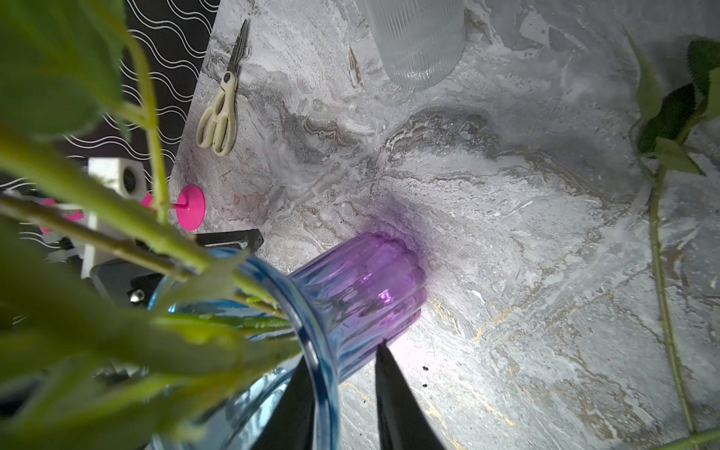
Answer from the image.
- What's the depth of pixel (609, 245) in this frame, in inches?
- 8.4 inches
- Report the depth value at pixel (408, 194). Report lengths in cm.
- 28.4 centimetres
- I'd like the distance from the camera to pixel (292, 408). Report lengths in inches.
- 2.6 inches
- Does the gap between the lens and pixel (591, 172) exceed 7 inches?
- yes
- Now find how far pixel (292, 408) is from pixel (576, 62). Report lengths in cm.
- 32.5 centimetres
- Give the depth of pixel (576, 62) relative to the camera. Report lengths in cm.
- 22.6 centimetres
